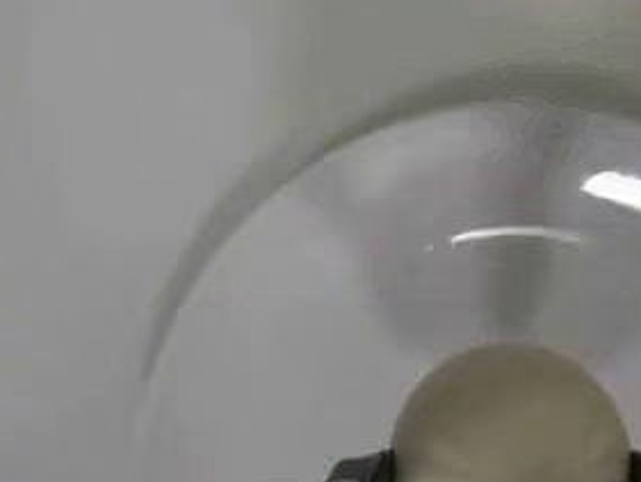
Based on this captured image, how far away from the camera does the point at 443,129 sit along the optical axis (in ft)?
1.047

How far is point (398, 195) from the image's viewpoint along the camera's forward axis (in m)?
0.322

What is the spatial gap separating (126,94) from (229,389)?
132 millimetres

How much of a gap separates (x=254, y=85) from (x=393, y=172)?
7.2 centimetres

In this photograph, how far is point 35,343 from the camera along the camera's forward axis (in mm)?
346

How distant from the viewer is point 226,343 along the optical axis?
333 mm

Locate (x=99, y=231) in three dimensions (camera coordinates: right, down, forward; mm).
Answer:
(-91, -3, 345)

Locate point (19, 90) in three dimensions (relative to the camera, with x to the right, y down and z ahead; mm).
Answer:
(-122, -62, 349)

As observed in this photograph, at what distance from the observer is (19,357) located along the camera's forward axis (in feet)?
1.136

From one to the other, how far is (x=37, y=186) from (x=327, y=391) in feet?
0.490

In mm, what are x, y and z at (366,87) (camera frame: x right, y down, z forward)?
(21, -67, 336)

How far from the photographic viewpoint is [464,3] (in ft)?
1.092

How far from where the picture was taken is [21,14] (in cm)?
35.0

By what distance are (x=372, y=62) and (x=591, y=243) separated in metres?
0.125

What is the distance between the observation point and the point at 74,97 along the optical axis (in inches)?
13.65

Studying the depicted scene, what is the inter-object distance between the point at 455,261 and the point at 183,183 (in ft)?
0.398

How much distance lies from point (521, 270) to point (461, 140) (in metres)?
0.063

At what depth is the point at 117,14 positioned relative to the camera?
0.346 m
